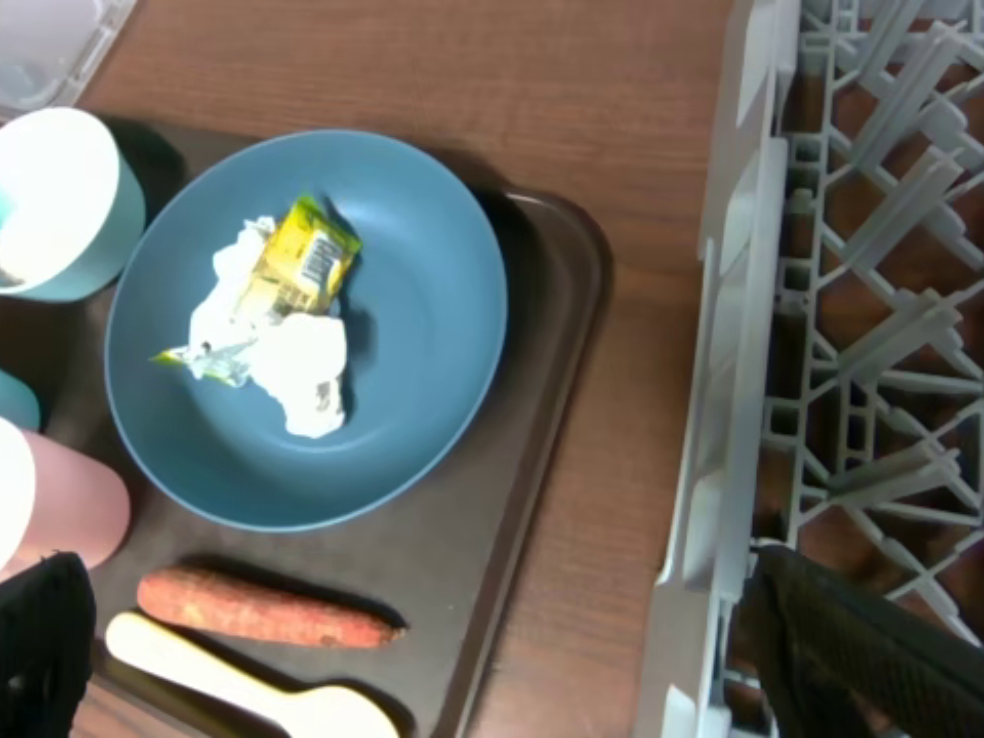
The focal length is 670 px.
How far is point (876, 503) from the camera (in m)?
0.245
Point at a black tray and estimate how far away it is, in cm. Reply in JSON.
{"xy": [423, 554], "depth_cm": 31.5}
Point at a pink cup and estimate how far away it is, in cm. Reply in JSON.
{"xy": [5, 499], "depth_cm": 28.6}
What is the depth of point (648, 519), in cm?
30.0
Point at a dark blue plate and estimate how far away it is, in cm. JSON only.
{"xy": [263, 480], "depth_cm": 33.2}
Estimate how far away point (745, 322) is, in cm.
21.7
